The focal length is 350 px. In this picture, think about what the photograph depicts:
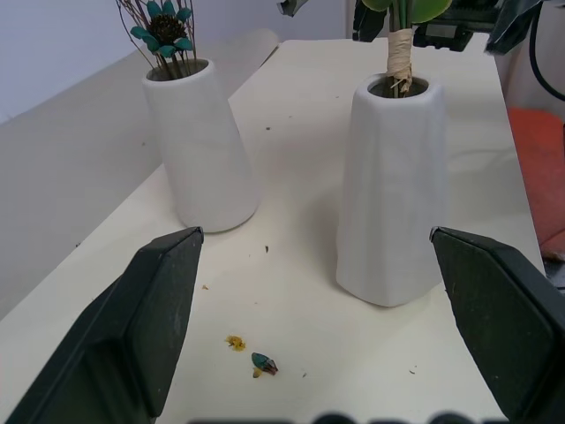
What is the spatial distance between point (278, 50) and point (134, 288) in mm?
676

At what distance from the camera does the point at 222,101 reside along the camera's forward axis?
0.248 meters

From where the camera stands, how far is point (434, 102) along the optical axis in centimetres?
16.1

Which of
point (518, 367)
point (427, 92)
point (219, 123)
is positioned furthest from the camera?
point (219, 123)

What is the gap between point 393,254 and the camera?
0.203m

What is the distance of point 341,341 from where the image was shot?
21.9 centimetres

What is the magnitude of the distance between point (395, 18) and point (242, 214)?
0.188 metres

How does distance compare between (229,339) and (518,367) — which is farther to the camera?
(229,339)

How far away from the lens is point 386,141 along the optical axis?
16.8 centimetres

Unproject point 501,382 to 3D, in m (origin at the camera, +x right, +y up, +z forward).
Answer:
(0.045, -0.035, 0.071)

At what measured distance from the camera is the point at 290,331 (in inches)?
9.01

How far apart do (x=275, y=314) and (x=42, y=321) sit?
17.8cm

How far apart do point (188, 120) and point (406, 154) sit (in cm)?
14.7

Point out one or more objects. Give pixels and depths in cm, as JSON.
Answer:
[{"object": "slim spray", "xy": [164, 29], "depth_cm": 21.2}]

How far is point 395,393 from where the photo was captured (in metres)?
0.193

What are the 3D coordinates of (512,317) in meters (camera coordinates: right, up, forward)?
(0.045, -0.020, 0.067)

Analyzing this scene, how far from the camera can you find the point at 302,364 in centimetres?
21.2

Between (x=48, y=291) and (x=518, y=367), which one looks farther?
(x=48, y=291)
